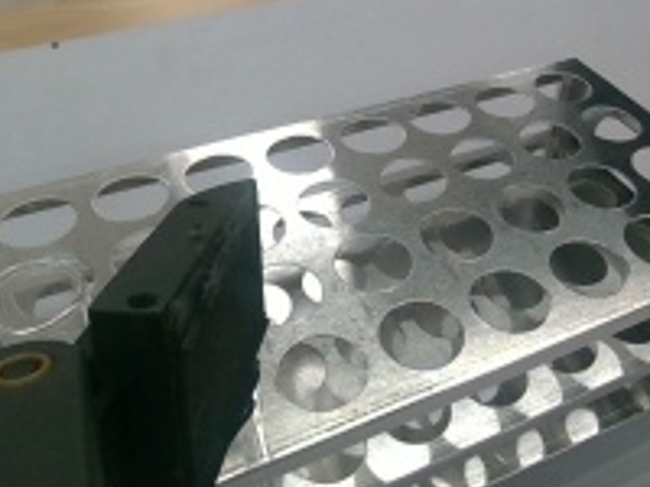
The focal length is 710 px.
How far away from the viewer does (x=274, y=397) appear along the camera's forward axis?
0.14 m

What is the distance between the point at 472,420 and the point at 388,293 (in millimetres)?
40

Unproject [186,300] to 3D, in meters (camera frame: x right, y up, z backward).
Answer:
(-0.015, -0.006, -0.078)

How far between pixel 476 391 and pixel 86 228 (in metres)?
0.10

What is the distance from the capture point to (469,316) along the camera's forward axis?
15.7cm

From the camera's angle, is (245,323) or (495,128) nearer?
(245,323)

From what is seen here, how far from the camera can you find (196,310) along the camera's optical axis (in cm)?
7.9

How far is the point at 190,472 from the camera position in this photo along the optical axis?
0.08 metres

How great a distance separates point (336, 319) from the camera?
0.518 ft

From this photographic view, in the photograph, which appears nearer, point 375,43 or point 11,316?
point 11,316

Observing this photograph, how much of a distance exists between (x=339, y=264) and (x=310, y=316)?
17 millimetres

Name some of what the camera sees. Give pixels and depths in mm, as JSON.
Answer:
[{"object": "metal rack", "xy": [420, 235], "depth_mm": 176}]

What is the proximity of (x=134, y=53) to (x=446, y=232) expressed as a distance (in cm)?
27.0

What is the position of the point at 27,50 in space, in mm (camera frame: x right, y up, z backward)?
(-159, 104, -392)

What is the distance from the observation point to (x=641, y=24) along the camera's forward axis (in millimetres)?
403

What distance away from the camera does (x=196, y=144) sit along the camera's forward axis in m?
0.33

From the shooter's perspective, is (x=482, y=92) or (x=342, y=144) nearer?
(x=342, y=144)

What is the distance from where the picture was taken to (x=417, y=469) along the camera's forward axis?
16.6 centimetres
